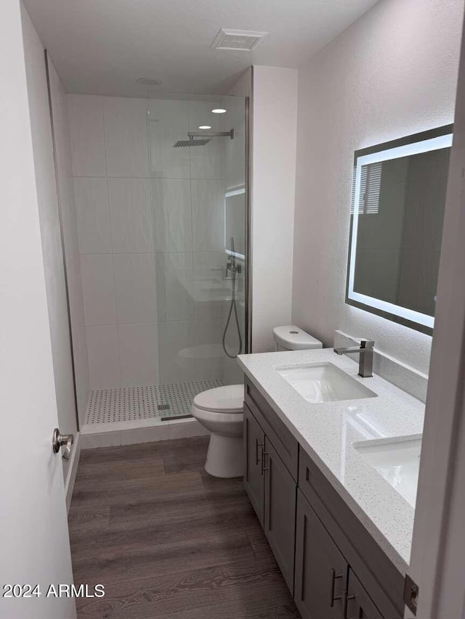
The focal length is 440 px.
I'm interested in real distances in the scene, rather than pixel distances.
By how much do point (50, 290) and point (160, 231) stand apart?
1027mm

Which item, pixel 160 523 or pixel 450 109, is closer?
pixel 450 109

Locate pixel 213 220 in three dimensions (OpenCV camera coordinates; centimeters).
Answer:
(-14, -66, 323)

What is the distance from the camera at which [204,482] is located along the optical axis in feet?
9.19

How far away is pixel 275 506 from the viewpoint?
2.02 meters

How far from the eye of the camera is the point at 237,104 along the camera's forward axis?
301 centimetres

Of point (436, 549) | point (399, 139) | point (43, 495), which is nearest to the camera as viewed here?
point (436, 549)

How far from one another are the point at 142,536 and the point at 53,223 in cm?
188

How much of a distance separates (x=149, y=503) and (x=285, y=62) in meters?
2.87

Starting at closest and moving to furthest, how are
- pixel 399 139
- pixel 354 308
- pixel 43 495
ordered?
pixel 43 495 → pixel 399 139 → pixel 354 308

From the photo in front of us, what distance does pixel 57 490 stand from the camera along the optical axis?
4.67ft

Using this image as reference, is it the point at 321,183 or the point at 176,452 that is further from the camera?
the point at 176,452

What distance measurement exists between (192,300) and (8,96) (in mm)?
2380

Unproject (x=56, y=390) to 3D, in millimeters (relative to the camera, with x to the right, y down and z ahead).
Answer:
(-976, 447, 2426)

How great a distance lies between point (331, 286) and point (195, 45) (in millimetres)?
1577

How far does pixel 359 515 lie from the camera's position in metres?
1.17

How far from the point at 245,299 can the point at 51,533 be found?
2.13 metres

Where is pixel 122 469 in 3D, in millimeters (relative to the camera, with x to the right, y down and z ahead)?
(-745, 1082, 2963)

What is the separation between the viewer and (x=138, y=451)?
320 centimetres

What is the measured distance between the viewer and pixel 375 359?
2146 mm

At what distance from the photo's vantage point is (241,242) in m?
3.17

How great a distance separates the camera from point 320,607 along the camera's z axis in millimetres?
1504

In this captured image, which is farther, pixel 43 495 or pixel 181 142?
pixel 181 142
